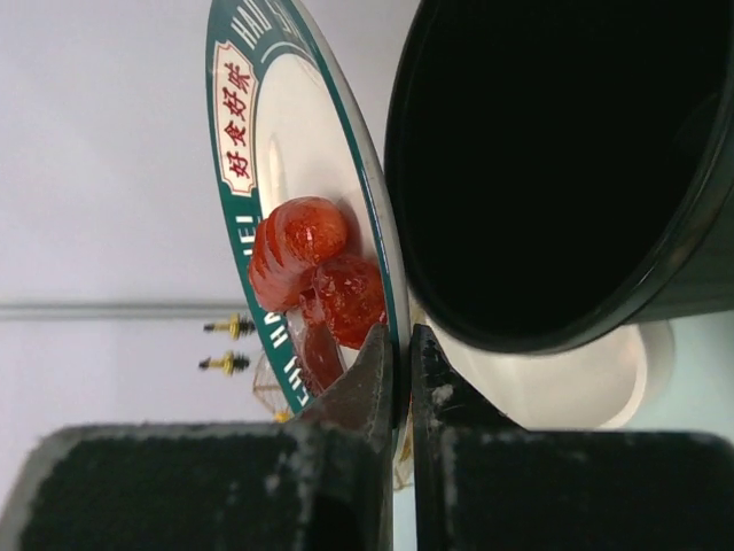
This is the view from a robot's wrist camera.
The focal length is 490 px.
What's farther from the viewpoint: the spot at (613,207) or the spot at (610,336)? spot at (610,336)
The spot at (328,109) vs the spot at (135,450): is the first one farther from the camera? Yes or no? yes
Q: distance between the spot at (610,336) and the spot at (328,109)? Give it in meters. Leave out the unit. 0.415
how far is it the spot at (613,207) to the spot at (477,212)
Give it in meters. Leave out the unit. 0.143
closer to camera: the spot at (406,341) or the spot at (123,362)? spot at (406,341)
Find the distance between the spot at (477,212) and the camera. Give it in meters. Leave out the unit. 0.354
